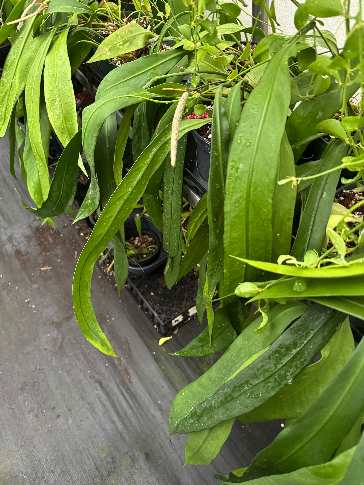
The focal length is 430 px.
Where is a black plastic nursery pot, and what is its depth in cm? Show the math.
Position in the image: (158, 239)
Edge pixels: (137, 209), (151, 272)
Apparent span = sqrt((151 - 137)^2 + (272 - 209)^2) = 65 px
Physical span ≈ 15.0 cm
Distance from the camera = focal length * physical span / apparent span = 430 * 15.0 / 65 = 99.2 cm
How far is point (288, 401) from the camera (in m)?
0.464
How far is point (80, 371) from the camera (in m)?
0.926
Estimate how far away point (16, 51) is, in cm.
66.2
